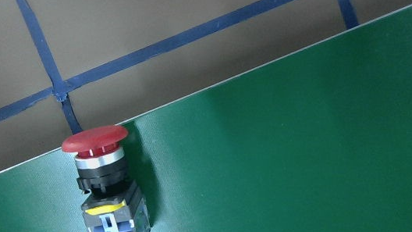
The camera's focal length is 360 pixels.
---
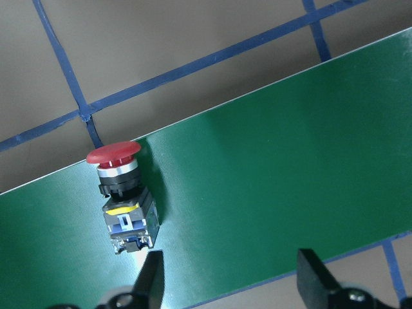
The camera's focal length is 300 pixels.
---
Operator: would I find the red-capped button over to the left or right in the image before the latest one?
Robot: left
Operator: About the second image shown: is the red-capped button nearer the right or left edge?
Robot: left
